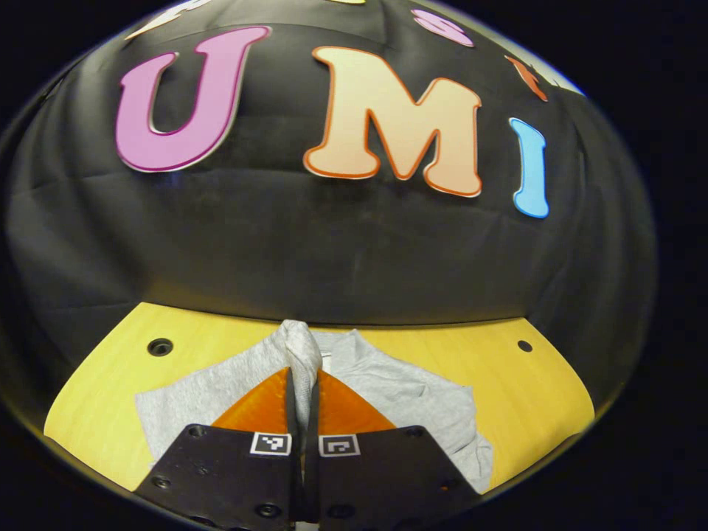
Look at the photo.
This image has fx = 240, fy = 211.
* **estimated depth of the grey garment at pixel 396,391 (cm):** 31.4
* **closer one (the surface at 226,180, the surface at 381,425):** surface at 381,425
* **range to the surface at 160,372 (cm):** 24.3
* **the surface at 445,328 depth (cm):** 53.1
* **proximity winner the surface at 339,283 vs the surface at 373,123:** surface at 373,123
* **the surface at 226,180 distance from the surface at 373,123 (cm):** 26.4
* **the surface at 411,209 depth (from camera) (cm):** 41.6
